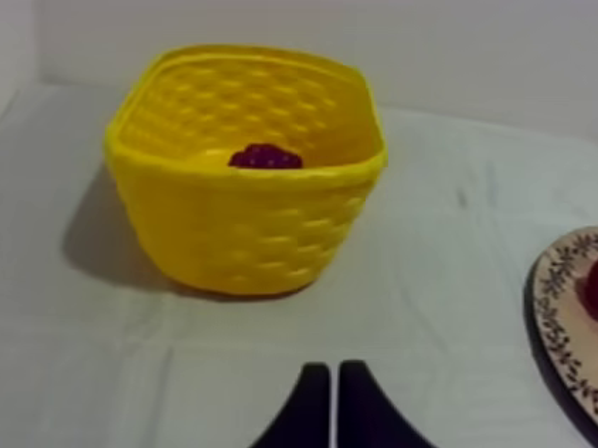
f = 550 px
How wide does the basket measure? Answer in a sentence. -> Width-wise, the basket comes in at 0.176 m.
What distance separates the basket from the camera? Answer in a sentence. -> Looking through the camera, the basket is about 0.333 m away.
